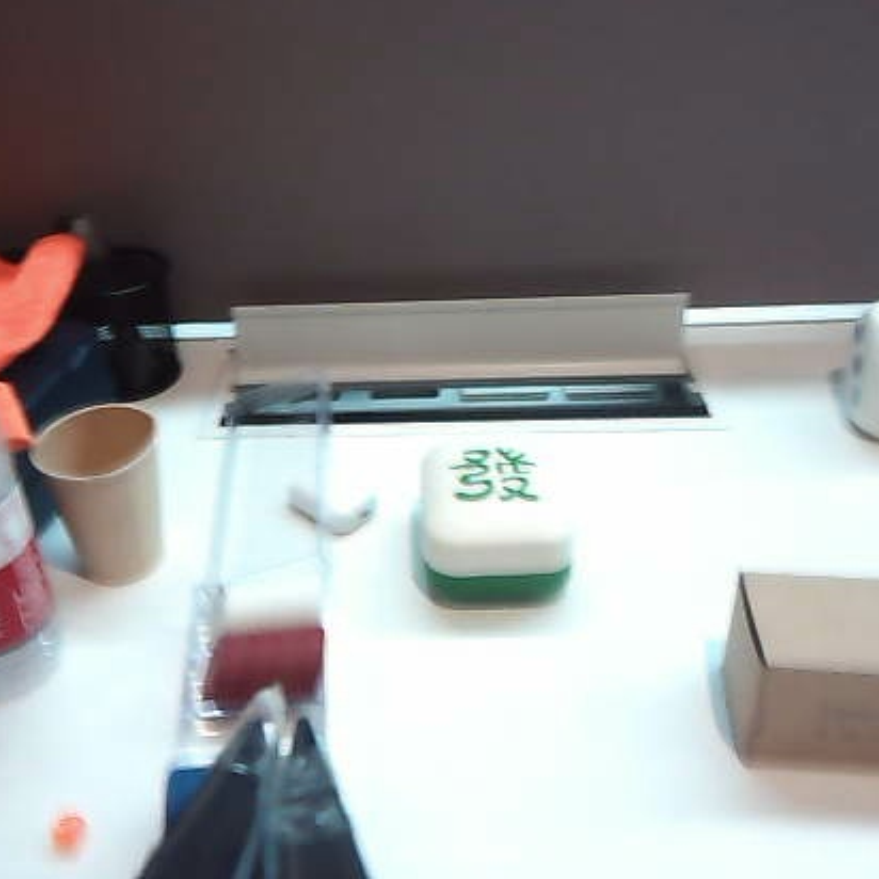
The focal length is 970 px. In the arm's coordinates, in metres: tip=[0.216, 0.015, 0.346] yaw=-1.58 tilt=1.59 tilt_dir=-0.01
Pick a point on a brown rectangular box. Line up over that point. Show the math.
Brown rectangular box: at (865, 675)
Going straight down, the gripper lands: below the image
Error right in the image ≈ 0.202 m
Error up in the image ≈ 0.253 m
Image right, in the arm's axes = (cos(yaw), sin(yaw)) = (cos(-1.58), sin(-1.58)) = (-0.009, -1.000)
Image up, in the arm's axes = (-sin(yaw), cos(yaw)) = (1.000, -0.009)
Move = error right * image right + error up * image up = 0.202 * (-0.009, -1.000) + 0.253 * (1.000, -0.009) = (0.251, -0.204) m
Target = tip + move = (0.216, 0.015) + (0.251, -0.204) = (0.467, -0.189) m
Length of the move = sqrt(0.251^2 + (-0.204)^2) = 0.323 m
Lined up before the move (within 0.02 m)? 0.323 >= 0.02, so no
